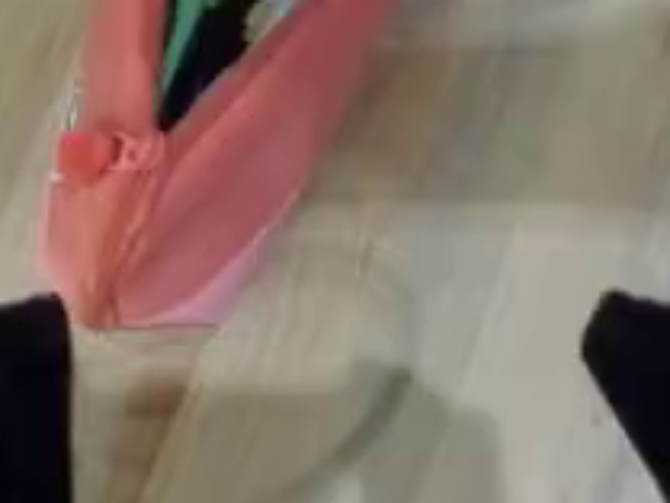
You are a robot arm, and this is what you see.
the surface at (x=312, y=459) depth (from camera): 43.7 cm
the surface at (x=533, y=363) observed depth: 45.7 cm
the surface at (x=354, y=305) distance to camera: 45.1 cm
